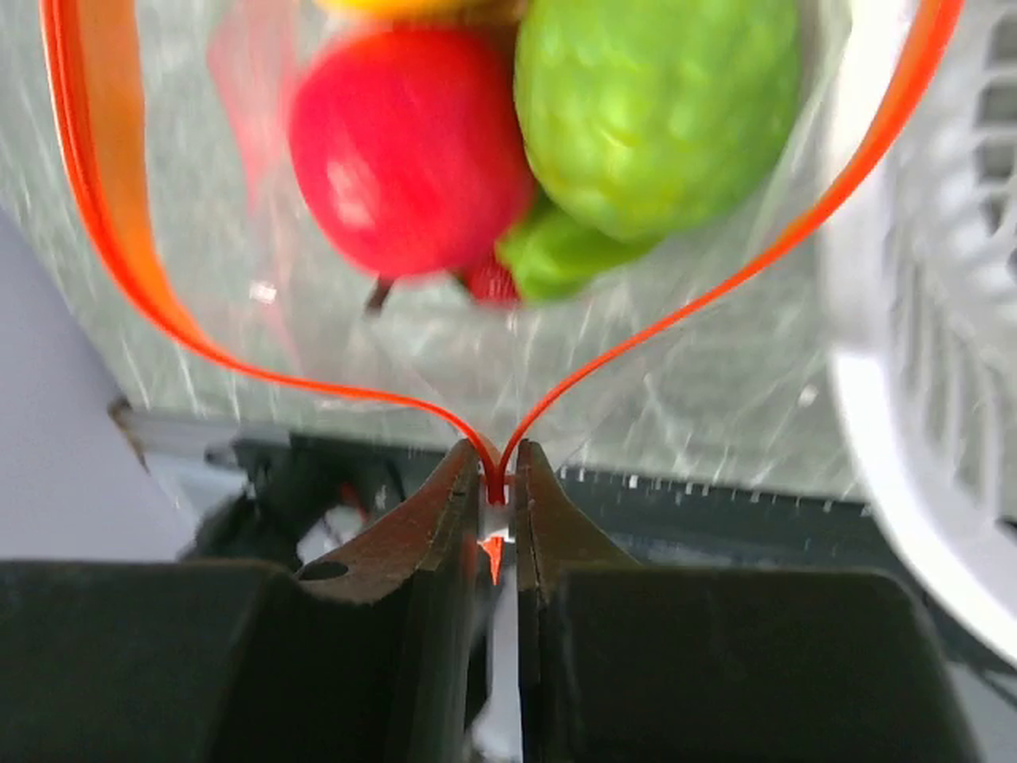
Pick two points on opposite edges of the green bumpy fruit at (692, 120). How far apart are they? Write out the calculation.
Real span ≈ 8.0 cm
Edges: (520, 120), (795, 120)
Apparent span = 795 - 520 = 275 px
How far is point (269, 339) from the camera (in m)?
0.515
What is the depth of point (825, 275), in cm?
14.5
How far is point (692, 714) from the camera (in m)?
0.029
